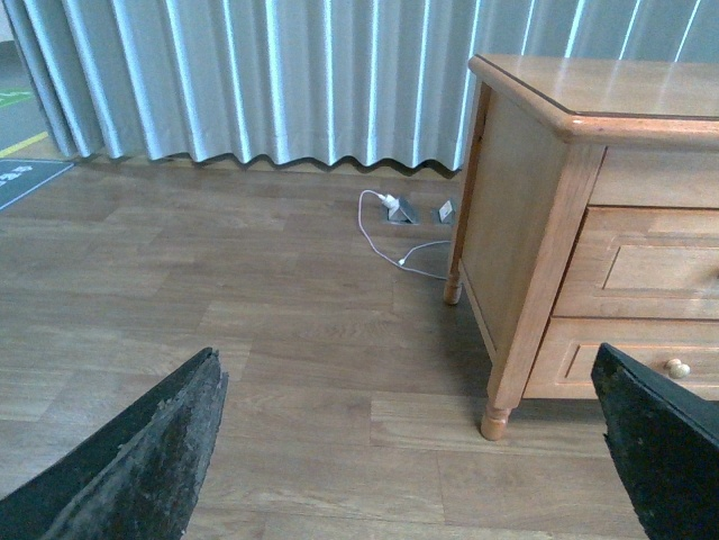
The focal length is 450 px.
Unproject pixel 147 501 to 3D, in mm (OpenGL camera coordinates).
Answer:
(-34, -36, -71)

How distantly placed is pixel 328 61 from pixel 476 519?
4.453 ft

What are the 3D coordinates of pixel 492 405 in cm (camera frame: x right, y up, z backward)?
(20.0, -19.3, -67.1)

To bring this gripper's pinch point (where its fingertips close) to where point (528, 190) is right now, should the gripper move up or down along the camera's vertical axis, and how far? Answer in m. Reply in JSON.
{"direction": "up", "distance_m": 0.121}

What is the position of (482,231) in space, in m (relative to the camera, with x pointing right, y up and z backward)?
(0.210, 0.077, -0.763)

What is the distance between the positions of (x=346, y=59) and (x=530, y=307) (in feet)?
4.044

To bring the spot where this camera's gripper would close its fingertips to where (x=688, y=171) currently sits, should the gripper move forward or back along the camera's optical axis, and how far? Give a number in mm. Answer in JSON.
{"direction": "forward", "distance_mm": 345}

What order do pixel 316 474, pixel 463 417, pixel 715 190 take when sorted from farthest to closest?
pixel 463 417 > pixel 316 474 > pixel 715 190

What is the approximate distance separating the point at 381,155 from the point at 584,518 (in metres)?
1.356

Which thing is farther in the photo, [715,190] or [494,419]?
[494,419]

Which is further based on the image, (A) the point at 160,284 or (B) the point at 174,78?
(B) the point at 174,78

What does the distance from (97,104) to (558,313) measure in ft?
5.476

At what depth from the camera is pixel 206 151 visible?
5.473ft

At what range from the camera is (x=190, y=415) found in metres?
0.083

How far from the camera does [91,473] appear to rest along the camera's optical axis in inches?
2.48

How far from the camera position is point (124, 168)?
169.1 centimetres

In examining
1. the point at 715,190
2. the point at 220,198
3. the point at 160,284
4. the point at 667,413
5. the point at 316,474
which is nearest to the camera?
the point at 667,413

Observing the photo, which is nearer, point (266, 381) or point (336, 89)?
point (266, 381)

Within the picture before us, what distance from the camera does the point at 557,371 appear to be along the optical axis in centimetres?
60.9

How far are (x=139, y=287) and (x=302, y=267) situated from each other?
38.5cm

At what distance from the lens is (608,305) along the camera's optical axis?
1.783 ft

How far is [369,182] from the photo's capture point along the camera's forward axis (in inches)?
63.89

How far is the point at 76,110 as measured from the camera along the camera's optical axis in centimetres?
158.8

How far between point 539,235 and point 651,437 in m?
0.452

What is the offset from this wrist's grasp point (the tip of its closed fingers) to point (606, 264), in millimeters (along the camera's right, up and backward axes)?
(273, 32, -409)

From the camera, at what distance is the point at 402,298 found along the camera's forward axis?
1040mm

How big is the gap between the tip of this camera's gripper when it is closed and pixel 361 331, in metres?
0.846
